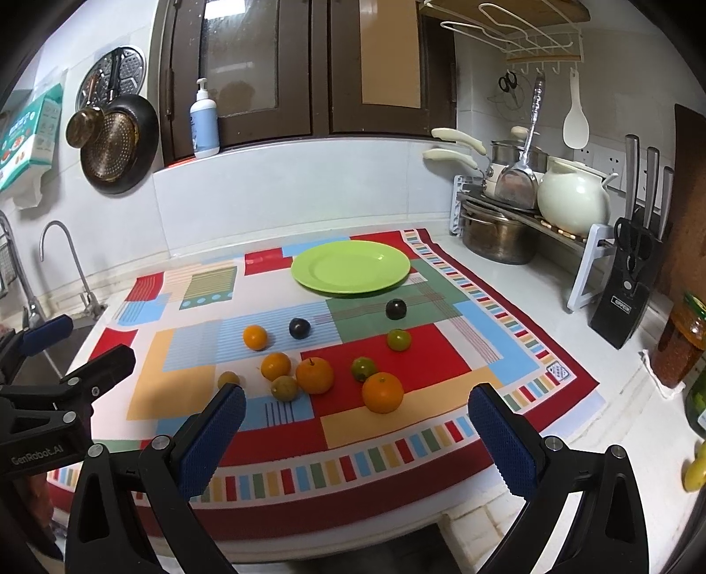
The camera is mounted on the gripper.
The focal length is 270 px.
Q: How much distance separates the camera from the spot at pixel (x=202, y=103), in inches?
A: roughly 14.7 in
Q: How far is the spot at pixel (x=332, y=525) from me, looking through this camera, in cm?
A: roughly 15.9 cm
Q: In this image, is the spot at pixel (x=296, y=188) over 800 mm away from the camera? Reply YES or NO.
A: NO
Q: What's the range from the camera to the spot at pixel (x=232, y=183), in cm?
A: roughly 48.8 cm
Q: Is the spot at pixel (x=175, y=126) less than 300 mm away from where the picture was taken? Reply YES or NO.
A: NO
